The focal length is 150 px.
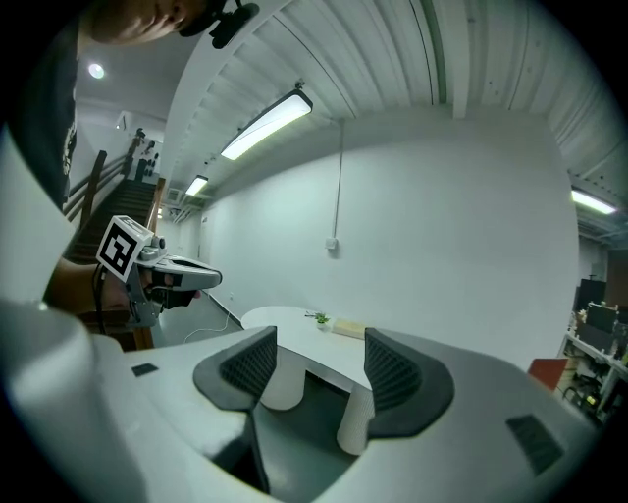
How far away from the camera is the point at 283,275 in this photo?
1492mm

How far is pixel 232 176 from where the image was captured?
244.3 cm

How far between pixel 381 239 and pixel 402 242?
14.8 centimetres

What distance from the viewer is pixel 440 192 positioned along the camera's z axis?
75.4cm

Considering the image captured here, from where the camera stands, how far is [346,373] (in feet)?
1.714

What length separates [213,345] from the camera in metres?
0.069

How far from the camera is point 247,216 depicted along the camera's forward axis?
6.427 feet

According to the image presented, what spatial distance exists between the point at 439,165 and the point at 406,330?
1140mm

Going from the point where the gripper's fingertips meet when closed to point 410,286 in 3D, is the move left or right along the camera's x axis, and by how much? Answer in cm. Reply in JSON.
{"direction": "right", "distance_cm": 62.3}

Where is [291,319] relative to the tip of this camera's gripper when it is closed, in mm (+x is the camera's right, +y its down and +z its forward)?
(-166, 431, 916)

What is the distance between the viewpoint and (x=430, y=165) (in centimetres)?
77.9

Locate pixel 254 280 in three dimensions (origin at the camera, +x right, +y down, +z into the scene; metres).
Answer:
(-0.770, 0.341, 1.778)

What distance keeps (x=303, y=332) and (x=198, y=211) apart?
15.712 ft

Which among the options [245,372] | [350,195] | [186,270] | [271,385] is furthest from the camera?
[350,195]

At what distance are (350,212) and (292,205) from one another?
0.640 meters

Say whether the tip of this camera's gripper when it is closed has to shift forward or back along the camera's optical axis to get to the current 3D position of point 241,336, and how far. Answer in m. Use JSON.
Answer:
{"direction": "back", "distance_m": 0.019}

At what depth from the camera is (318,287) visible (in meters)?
1.248

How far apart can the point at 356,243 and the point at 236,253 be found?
1.789 meters

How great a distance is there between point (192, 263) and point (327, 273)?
3.431ft

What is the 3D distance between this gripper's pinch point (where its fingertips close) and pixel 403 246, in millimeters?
986

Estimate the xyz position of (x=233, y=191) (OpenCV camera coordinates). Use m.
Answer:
(-1.474, -1.115, 2.334)

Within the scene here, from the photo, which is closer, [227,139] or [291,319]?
[291,319]

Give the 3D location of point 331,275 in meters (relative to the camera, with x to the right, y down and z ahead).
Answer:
(0.126, 0.179, 1.185)

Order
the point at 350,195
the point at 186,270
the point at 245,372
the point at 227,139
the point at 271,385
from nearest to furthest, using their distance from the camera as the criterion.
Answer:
the point at 245,372, the point at 186,270, the point at 271,385, the point at 350,195, the point at 227,139

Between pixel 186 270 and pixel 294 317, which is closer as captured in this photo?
pixel 186 270

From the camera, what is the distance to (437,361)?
50 millimetres
